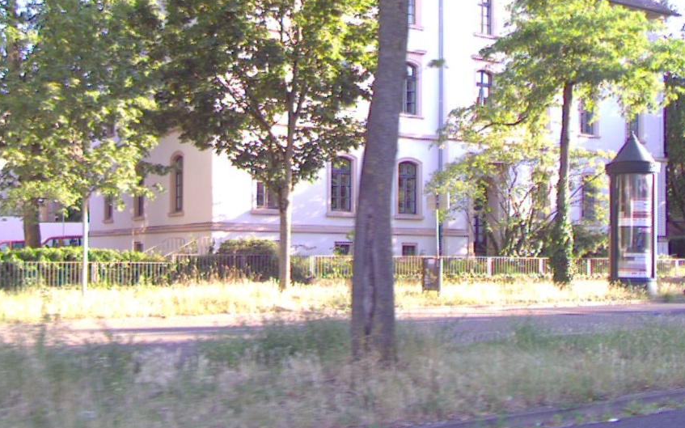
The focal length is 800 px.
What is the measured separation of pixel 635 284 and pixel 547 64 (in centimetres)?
913

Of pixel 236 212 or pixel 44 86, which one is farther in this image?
pixel 236 212

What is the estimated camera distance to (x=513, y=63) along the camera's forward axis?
24634 mm

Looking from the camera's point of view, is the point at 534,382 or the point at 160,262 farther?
the point at 160,262

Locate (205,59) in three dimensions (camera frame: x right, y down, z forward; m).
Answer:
(-3.39, -3.66, 19.37)

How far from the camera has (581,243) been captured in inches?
1356

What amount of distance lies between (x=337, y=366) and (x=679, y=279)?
88.2 feet

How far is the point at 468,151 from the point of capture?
33.4m

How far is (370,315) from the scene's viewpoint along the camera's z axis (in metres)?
6.97

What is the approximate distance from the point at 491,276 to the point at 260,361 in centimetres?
1979

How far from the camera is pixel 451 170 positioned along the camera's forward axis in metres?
35.8

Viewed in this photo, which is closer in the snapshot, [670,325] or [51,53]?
[670,325]

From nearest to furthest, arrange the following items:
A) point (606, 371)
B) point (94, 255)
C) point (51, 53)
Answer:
point (606, 371)
point (51, 53)
point (94, 255)

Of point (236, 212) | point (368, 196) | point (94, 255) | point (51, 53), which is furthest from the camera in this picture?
point (236, 212)

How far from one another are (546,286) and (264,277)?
8.98m

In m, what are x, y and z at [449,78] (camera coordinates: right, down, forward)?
(4.55, -5.69, 35.98)

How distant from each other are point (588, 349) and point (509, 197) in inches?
943

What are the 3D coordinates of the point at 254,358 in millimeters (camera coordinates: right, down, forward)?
(-840, 1321, 7480)

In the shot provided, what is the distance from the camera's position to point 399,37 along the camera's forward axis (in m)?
7.20

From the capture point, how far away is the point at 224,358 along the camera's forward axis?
25.0ft

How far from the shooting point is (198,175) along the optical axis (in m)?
30.3

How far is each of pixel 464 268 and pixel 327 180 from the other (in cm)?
912

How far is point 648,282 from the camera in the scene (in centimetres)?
2883
